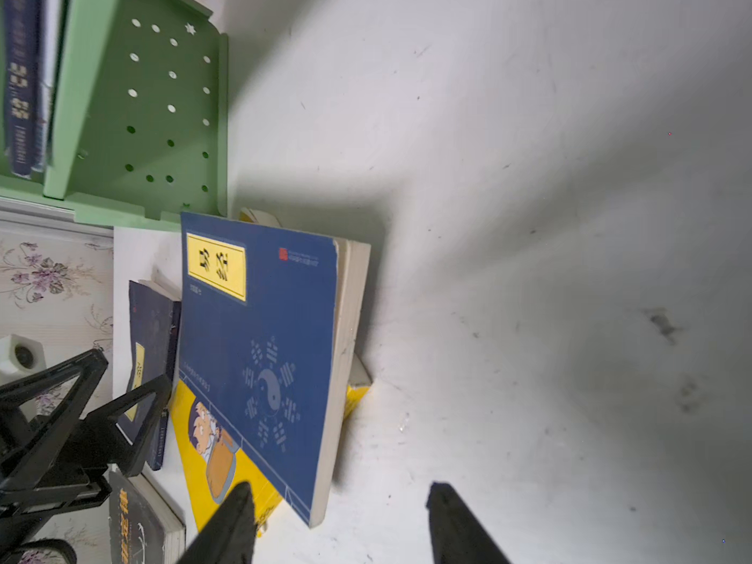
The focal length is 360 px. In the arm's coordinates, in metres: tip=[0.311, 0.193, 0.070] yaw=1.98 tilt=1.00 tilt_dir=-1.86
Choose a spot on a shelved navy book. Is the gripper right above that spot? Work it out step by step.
Shelved navy book: at (275, 283)
Spot straight below the gripper: (467, 450)
Gap right in the image ~ -0.086 m
Gap up in the image ~ 0.066 m
Image right, in the arm's axes = (cos(yaw), sin(yaw)) = (cos(1.98), sin(1.98)) = (-0.398, 0.917)
Image up, in the arm's axes = (-sin(yaw), cos(yaw)) = (-0.917, -0.398)
Move = gap right * image right + gap up * image up = -0.086 * (-0.398, 0.917) + 0.066 * (-0.917, -0.398) = (-0.026, -0.105) m
Target = tip + move = (0.311, 0.193) + (-0.026, -0.105) = (0.285, 0.088) m
Distance to move = sqrt((-0.026)**2 + (-0.105)**2) = 0.108 m
Lined up (within 0.02 m)? 0.108 >= 0.02, so no
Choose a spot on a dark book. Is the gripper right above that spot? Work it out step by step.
Dark book: at (24, 37)
Spot straight below the gripper: (467, 450)
Gap right in the image ~ -0.075 m
Gap up in the image ~ 0.133 m
Image right, in the arm's axes = (cos(yaw), sin(yaw)) = (cos(1.98), sin(1.98)) = (-0.398, 0.917)
Image up, in the arm's axes = (-sin(yaw), cos(yaw)) = (-0.917, -0.398)
Move = gap right * image right + gap up * image up = -0.075 * (-0.398, 0.917) + 0.133 * (-0.917, -0.398) = (-0.092, -0.122) m
Target = tip + move = (0.311, 0.193) + (-0.092, -0.122) = (0.219, 0.071) m
Distance to move = sqrt((-0.092)**2 + (-0.122)**2) = 0.153 m
Lined up (within 0.02 m)? 0.153 >= 0.02, so no
